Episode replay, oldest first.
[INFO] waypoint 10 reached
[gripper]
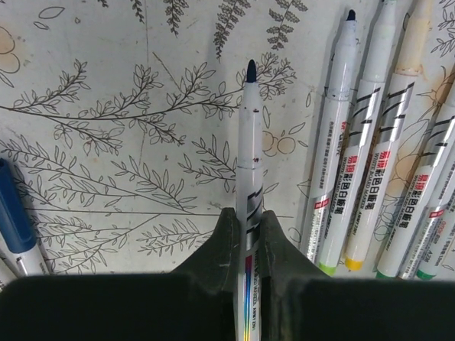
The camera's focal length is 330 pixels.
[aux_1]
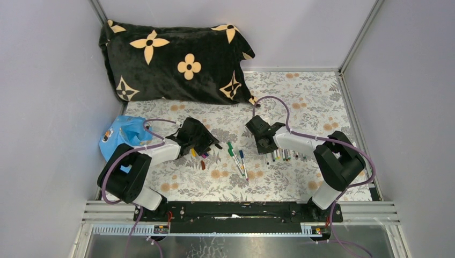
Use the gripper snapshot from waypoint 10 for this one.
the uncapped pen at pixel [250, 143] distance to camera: 11.6 cm
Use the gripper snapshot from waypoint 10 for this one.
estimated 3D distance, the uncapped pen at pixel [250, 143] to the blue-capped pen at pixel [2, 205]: 10.4 cm
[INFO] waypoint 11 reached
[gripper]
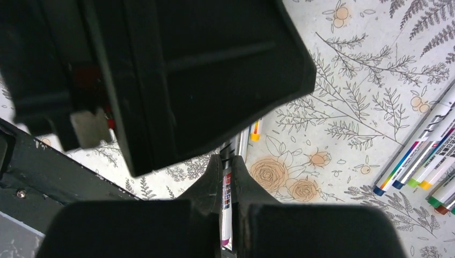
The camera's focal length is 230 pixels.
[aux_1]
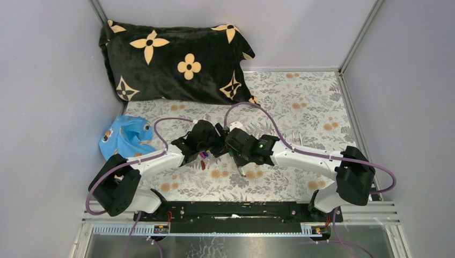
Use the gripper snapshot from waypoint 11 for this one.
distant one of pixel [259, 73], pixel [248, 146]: Pixel [248, 146]
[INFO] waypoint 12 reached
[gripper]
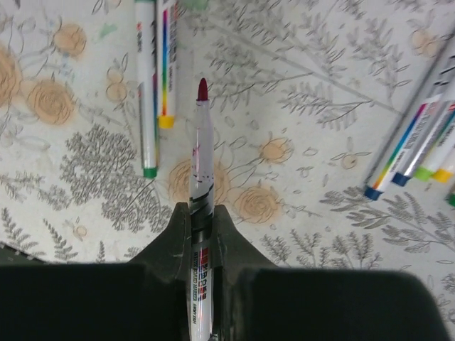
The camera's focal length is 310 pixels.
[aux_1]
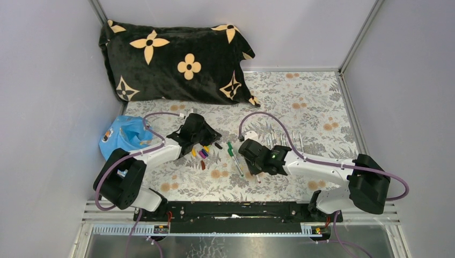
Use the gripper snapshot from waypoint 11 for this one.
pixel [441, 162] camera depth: 21.4 cm
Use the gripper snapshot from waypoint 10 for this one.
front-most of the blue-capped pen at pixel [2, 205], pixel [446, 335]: Pixel [446, 335]
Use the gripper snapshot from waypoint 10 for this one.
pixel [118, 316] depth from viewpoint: 3.3 cm
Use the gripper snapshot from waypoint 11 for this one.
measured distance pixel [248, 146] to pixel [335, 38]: 12.6 cm
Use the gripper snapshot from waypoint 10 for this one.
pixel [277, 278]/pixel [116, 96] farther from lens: Pixel [116, 96]
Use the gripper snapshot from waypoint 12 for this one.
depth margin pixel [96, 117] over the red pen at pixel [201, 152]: 5.9 cm
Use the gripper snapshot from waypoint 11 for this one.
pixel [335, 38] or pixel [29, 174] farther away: Pixel [29, 174]
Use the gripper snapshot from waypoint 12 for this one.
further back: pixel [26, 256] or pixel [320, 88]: Pixel [26, 256]
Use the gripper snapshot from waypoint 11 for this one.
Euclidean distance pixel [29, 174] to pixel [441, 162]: 44.0 cm
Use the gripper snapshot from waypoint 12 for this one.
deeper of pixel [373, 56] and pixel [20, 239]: Pixel [20, 239]
